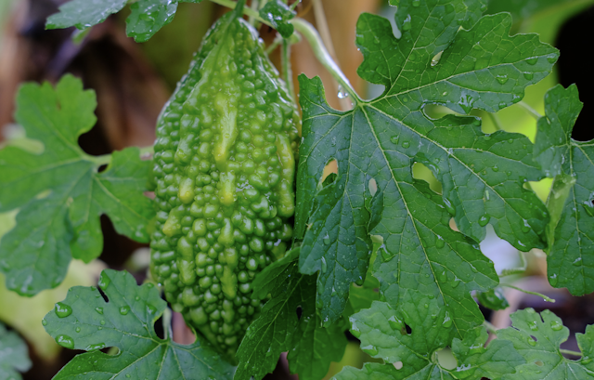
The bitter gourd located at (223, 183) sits nineteen centimetres from the camera.
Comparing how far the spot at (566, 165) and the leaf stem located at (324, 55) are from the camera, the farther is the leaf stem located at (324, 55).
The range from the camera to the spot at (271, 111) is twenty centimetres.
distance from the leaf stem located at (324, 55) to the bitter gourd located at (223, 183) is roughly seven centimetres
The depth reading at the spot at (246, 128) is twenty centimetres.
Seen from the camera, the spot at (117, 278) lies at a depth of twenty centimetres.
